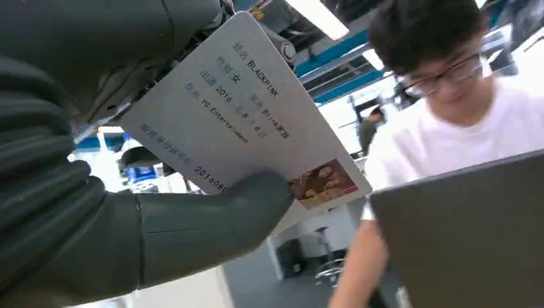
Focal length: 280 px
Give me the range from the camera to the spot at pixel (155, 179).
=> 61.8 cm
